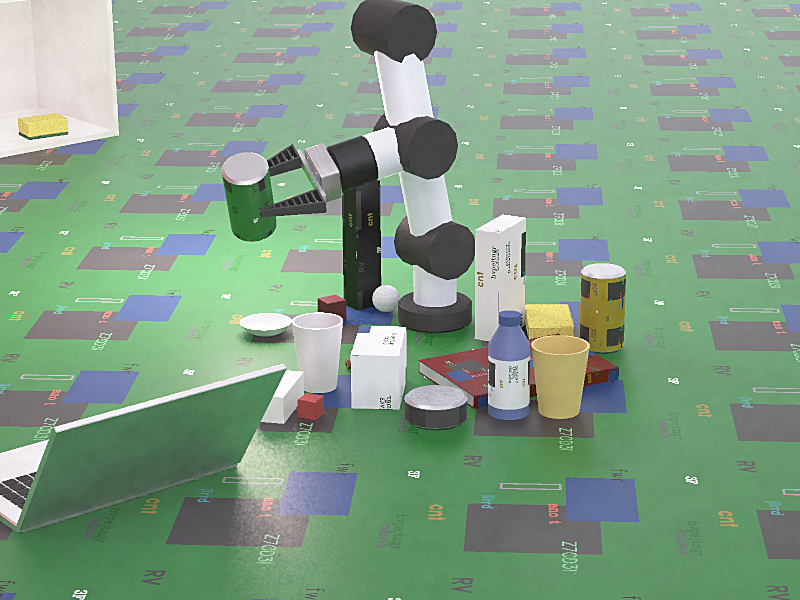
Question: In terms of depth, which comes first from the camera: the surface at column 159, row 41 or the can at column 603, row 307?
A: the surface at column 159, row 41 B: the can at column 603, row 307
Answer: B

Question: Need the closer of the surface at column 257, row 389 and the block at column 332, row 306 to the camera.
A: the surface at column 257, row 389 B: the block at column 332, row 306
Answer: A

Question: Who's farther from the camera here, the surface at column 163, row 141 or the surface at column 367, row 267?
A: the surface at column 367, row 267 B: the surface at column 163, row 141
Answer: B

Question: how far apart the can at column 603, row 307 and the block at column 332, row 306
A: 62 cm B: 43 cm
Answer: B

